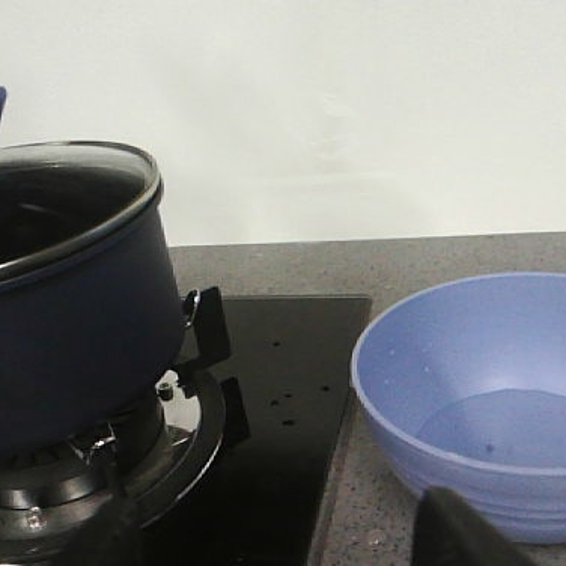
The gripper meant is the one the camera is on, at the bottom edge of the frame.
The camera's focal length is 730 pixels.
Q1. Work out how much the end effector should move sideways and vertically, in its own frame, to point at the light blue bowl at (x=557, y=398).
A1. right by 14.4 cm / down by 8.7 cm

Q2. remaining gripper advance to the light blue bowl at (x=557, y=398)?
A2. 24.4 cm

